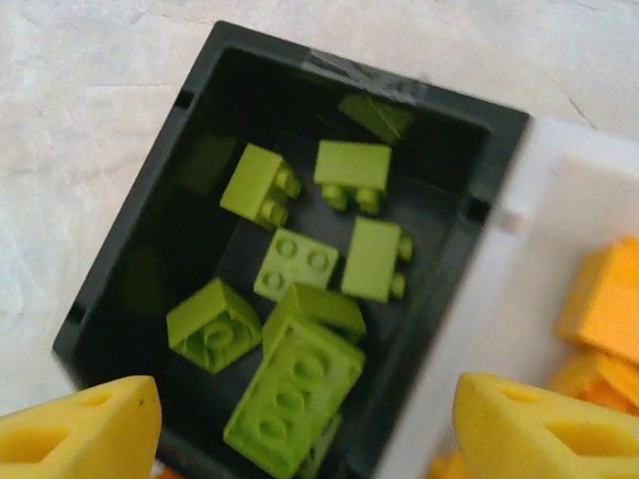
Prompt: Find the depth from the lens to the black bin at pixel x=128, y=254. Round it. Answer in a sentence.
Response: The distance between the lens and the black bin at pixel x=128, y=254 is 16 cm.

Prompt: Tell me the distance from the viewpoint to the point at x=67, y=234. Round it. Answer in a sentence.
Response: The camera's distance to the point at x=67, y=234 comes out to 26 cm.

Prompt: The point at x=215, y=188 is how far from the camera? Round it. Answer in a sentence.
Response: The camera's distance to the point at x=215, y=188 comes out to 20 cm.

